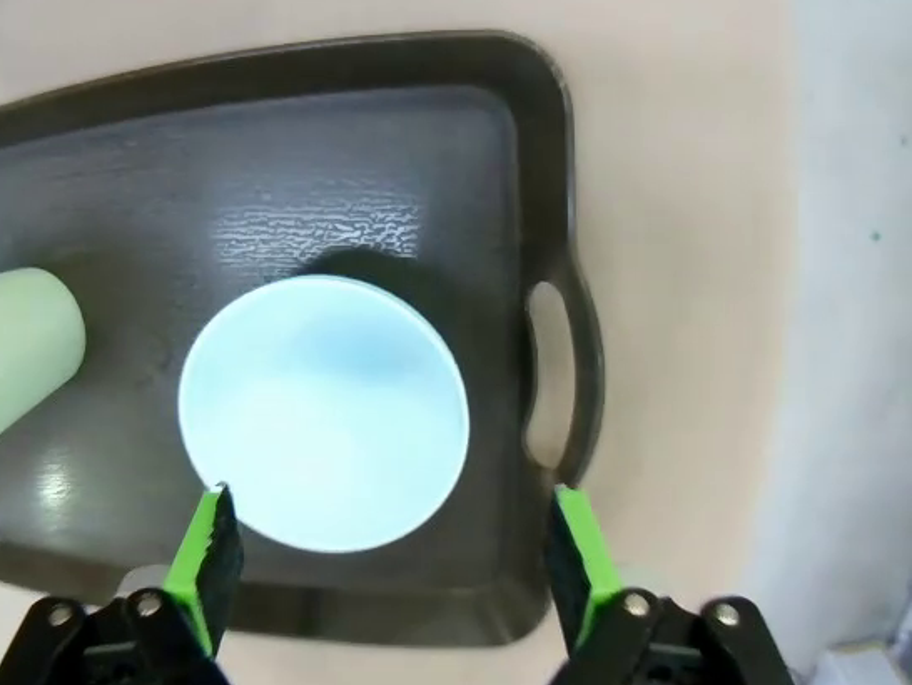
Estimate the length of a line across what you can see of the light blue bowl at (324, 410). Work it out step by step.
True size ≈ 11.3 cm
Edge pixels: (222, 309), (430, 517)
Apparent size = √((430 - 222)² + (517 - 309)²) = 294 px
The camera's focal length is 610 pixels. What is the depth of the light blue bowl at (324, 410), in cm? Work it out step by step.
Depth = focal length · true size / apparent size = 610 · 11.3 / 294 = 23.4 cm
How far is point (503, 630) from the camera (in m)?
0.28
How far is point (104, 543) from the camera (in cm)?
33.0
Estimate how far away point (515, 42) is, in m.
0.21
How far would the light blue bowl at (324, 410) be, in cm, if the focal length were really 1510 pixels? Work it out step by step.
Depth = focal length · true size / apparent size = 1510 · 11.3 / 294 = 58.0 cm
